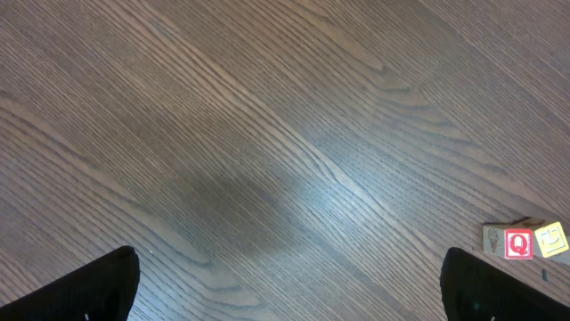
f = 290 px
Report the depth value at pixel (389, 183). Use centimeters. That's 31.8 cm.
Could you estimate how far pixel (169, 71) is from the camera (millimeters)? The depth is 309 mm.
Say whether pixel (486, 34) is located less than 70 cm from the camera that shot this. yes
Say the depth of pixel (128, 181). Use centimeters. 29.9 cm or so.
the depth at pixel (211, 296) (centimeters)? Maybe 29.7 cm.
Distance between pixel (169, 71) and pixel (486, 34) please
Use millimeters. They're about 369 mm apart.
